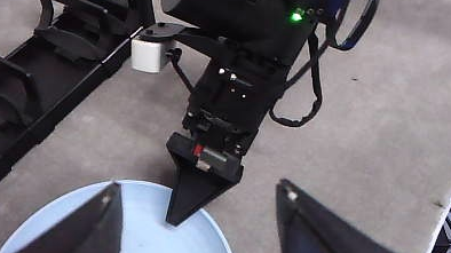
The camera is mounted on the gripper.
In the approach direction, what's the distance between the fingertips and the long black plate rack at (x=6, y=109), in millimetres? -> I'd say 379 millimetres.
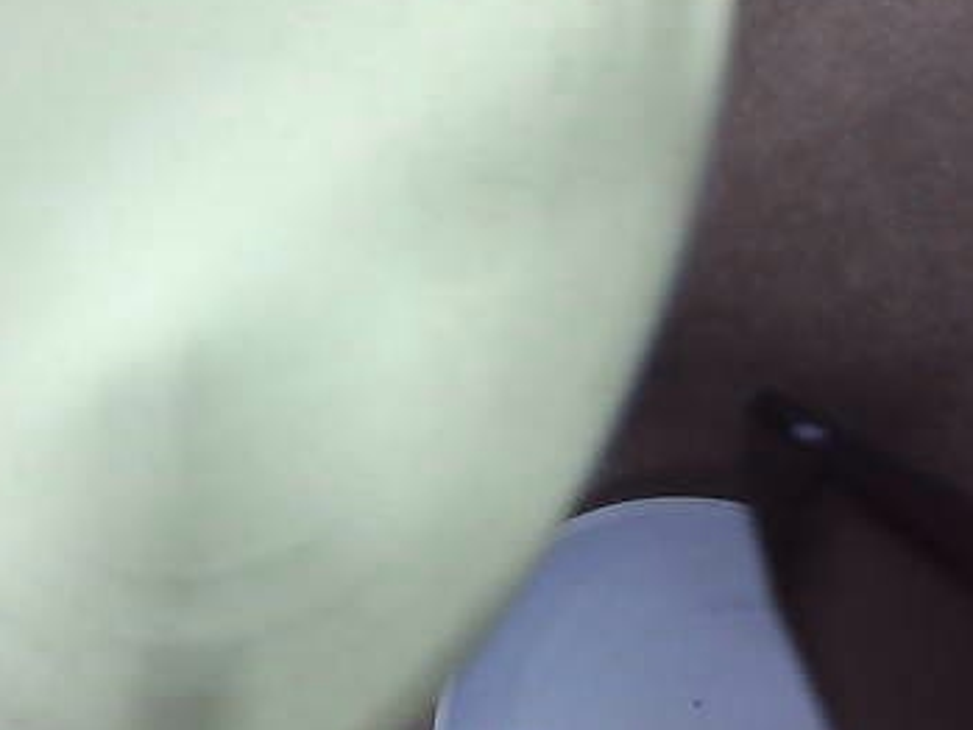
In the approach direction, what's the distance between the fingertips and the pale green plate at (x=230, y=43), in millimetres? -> I'd say 56 millimetres.
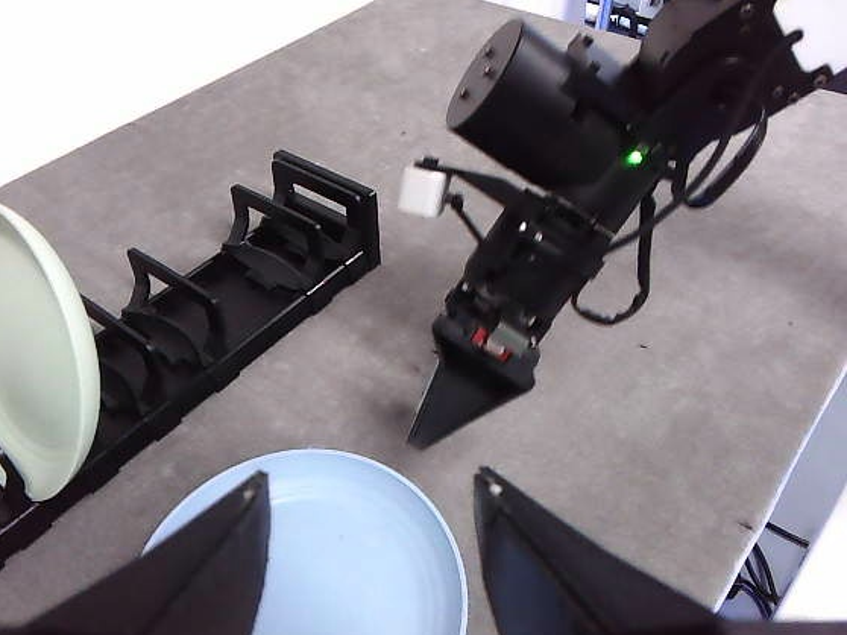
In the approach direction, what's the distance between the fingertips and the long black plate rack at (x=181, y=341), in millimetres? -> I'd say 401 millimetres.
